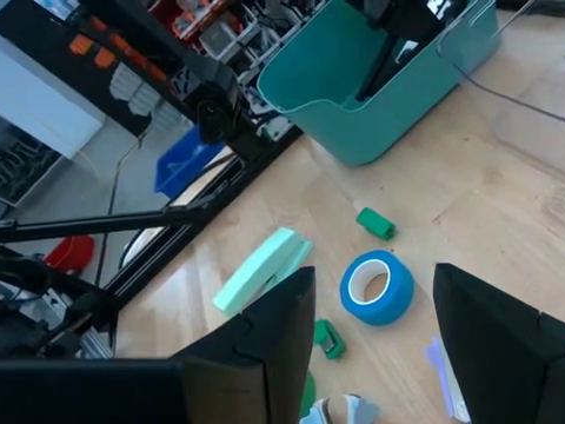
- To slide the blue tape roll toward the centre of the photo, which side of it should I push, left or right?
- Right
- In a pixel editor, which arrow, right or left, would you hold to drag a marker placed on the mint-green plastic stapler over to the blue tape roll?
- Right
